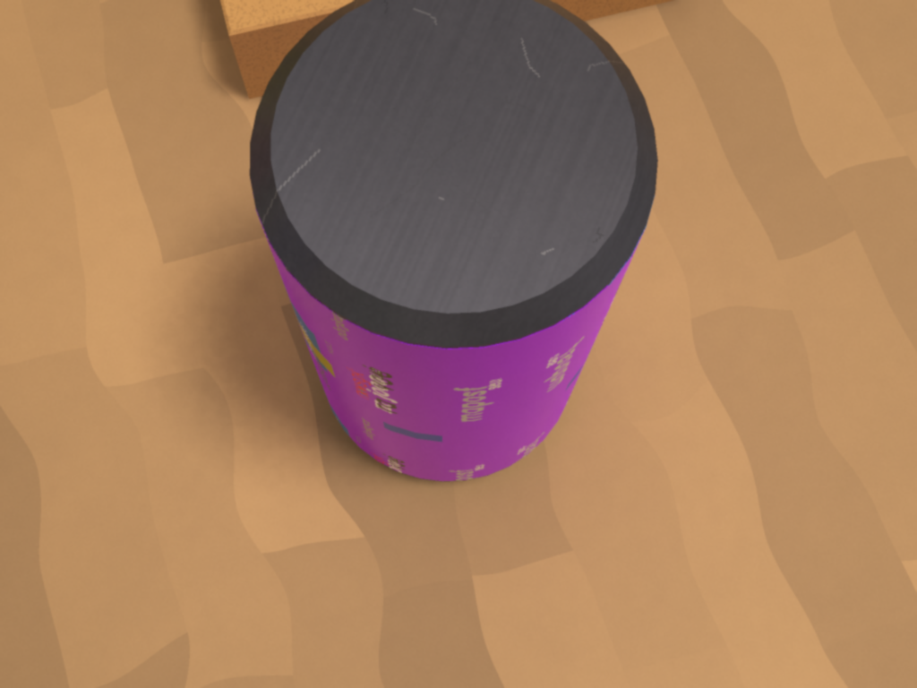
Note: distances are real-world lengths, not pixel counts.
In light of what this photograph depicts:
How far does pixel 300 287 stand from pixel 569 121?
0.164ft

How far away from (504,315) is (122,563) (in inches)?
5.97

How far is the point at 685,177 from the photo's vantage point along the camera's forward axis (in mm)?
307

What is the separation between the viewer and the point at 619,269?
17.2 cm

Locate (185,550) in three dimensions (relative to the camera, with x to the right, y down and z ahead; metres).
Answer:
(-0.068, 0.051, 0.274)

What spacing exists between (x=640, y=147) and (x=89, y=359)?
0.568 feet

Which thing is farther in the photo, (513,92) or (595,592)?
(595,592)

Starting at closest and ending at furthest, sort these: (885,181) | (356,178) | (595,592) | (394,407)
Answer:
1. (356,178)
2. (394,407)
3. (595,592)
4. (885,181)

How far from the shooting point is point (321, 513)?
278 millimetres

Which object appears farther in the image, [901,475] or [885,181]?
[885,181]

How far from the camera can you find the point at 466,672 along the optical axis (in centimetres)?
26.7

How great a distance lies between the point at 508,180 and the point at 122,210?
16.4cm

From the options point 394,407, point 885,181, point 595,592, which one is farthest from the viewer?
point 885,181

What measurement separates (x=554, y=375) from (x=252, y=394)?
10.8cm

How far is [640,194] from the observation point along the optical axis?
173mm

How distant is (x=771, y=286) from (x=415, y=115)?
0.509 feet

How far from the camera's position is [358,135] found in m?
0.17

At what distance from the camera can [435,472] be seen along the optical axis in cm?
26.5

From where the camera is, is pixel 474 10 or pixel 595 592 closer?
pixel 474 10

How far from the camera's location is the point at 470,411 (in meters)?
0.21

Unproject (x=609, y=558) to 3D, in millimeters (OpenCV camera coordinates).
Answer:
(38, 54, 275)

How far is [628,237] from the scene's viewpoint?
172 millimetres

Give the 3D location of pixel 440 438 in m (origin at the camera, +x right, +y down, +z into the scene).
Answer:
(-0.004, 0.020, 0.229)
